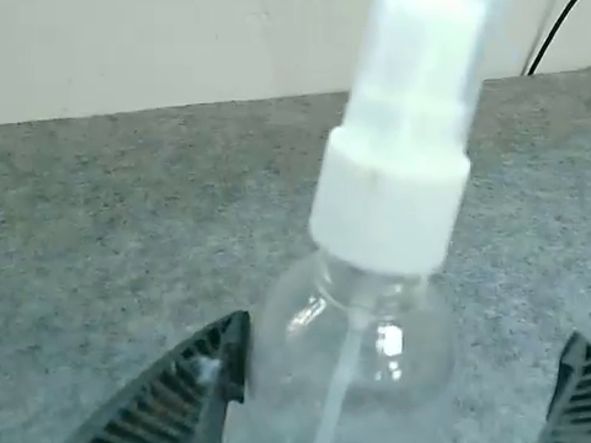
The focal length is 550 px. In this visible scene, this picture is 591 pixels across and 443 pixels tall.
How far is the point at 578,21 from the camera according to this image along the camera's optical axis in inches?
15.65

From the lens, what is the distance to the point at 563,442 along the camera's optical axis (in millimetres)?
87

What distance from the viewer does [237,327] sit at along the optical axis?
0.113 meters

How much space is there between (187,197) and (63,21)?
117 millimetres

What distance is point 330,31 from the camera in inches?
13.55

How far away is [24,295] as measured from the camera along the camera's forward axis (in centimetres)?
21.8

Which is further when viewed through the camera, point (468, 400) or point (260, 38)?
point (260, 38)

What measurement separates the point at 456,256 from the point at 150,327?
0.136 metres

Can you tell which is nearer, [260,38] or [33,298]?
[33,298]

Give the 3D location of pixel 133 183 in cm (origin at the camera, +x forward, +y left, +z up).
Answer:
(27.7, 8.0, 1.9)

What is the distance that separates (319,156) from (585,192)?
0.474 ft

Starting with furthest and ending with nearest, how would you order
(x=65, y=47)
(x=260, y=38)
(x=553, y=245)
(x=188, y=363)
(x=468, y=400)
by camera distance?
(x=260, y=38) → (x=65, y=47) → (x=553, y=245) → (x=468, y=400) → (x=188, y=363)

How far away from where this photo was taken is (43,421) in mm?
178

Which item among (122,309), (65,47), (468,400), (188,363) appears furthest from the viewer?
(65,47)

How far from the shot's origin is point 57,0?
0.286 m

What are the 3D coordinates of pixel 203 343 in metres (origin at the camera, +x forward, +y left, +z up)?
(0.107, 0.018, -0.024)

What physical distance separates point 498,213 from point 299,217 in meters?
0.101

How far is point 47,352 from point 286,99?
8.58 inches

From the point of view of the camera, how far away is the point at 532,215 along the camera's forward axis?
0.913ft

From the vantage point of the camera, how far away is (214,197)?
273mm

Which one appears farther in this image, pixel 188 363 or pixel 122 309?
pixel 122 309

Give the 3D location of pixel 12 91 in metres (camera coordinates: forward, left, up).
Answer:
(0.304, 0.152, 0.070)

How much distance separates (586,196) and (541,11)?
0.164 m
